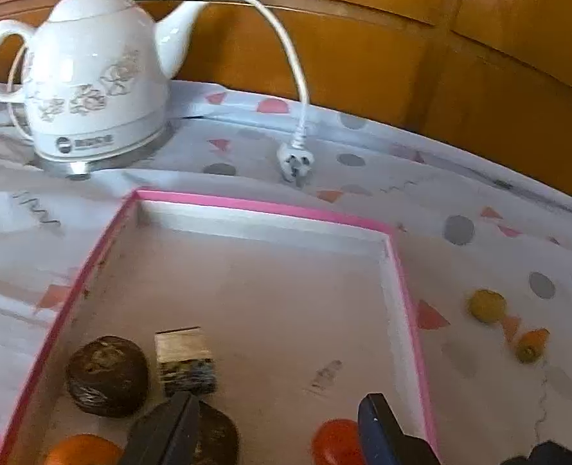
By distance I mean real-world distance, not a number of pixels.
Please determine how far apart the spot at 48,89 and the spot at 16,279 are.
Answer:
17.2 cm
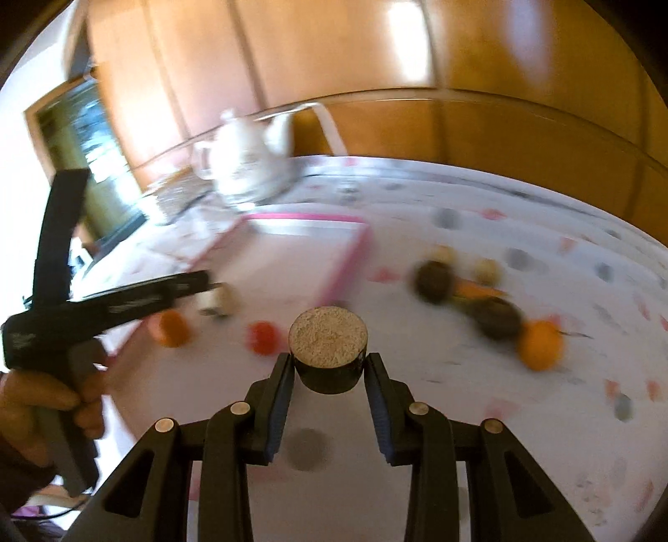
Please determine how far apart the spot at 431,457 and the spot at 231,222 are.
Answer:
44.1 cm
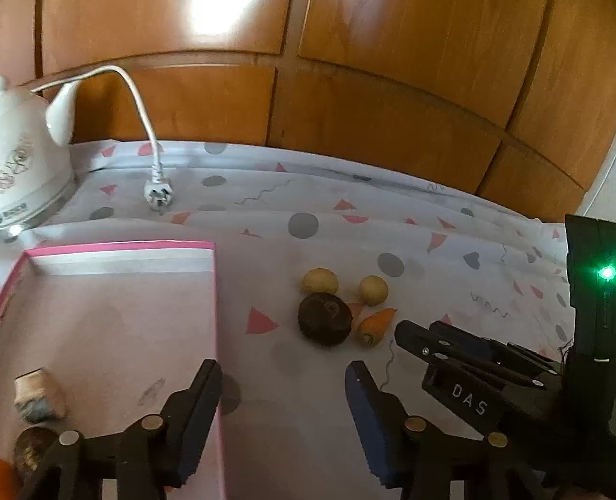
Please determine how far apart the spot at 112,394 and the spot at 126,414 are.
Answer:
1.7 cm
